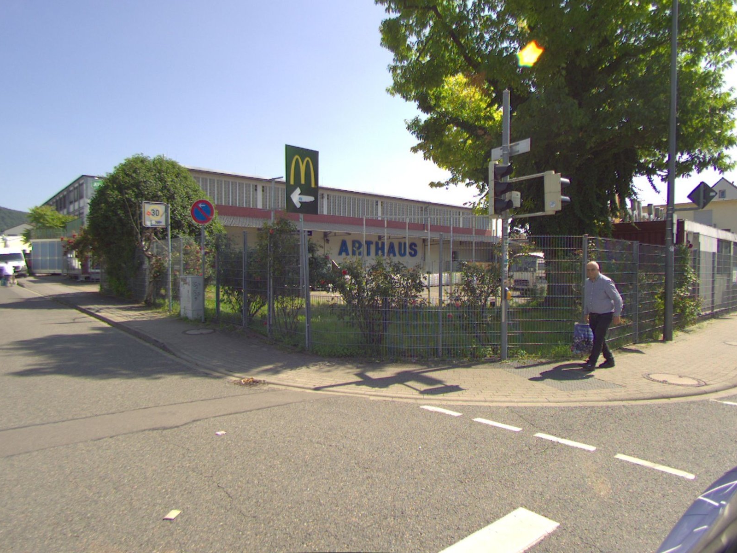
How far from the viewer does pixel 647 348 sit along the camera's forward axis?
29.3 ft

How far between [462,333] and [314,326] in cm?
318

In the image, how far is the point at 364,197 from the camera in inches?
1668

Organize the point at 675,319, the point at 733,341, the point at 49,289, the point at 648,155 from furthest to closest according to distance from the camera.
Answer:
the point at 49,289, the point at 648,155, the point at 675,319, the point at 733,341

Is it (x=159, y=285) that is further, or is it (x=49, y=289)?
(x=49, y=289)

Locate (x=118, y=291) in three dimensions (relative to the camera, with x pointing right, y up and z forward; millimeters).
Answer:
(-10009, -553, 17786)

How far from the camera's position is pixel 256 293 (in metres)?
10.1

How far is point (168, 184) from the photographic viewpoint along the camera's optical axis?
16783mm

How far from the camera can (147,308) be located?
13851 mm

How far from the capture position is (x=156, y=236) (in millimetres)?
16147

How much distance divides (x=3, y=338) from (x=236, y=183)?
2590 cm

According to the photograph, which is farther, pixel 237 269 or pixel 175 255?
pixel 175 255

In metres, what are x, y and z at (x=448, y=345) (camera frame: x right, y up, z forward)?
(1.44, -1.20, 8.37)

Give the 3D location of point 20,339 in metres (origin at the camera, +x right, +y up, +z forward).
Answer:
(-6.92, -1.21, 8.74)

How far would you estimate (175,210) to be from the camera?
54.2ft

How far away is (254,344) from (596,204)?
10520mm

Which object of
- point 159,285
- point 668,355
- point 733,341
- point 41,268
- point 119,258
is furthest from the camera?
point 41,268

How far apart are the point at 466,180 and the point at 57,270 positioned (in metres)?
39.8

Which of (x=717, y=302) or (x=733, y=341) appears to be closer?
(x=733, y=341)

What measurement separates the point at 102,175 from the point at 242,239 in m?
10.7

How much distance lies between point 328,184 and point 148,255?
26257 millimetres

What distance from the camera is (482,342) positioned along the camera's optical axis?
817 cm

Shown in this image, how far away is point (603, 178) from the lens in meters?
14.1
